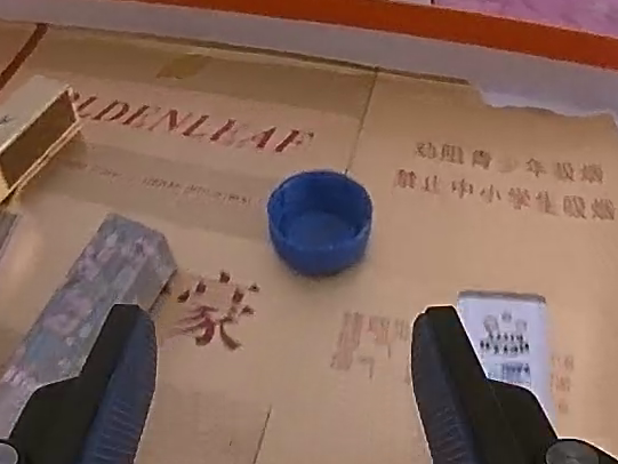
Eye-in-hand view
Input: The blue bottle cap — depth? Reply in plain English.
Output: Measured from the camera, the blue bottle cap is 0.212 m away.
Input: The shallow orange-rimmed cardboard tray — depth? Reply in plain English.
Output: Measured from the camera, the shallow orange-rimmed cardboard tray is 0.227 m away.
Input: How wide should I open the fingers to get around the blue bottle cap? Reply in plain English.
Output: The span of the blue bottle cap from edge to edge is 0.030 m.
